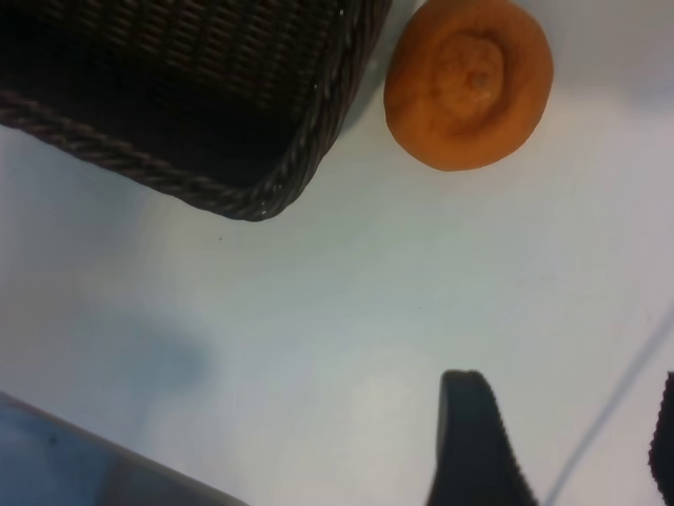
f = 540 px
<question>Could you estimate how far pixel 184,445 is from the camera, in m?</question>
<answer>roughly 0.380 meters</answer>
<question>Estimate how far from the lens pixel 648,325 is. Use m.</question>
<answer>roughly 0.320 meters</answer>
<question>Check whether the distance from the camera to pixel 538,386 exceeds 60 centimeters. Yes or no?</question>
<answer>no</answer>
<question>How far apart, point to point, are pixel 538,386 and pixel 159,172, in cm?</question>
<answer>roughly 25.3 centimeters</answer>
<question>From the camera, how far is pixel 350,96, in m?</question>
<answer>roughly 0.263 meters</answer>
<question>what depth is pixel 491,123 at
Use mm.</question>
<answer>roughly 288 millimeters</answer>
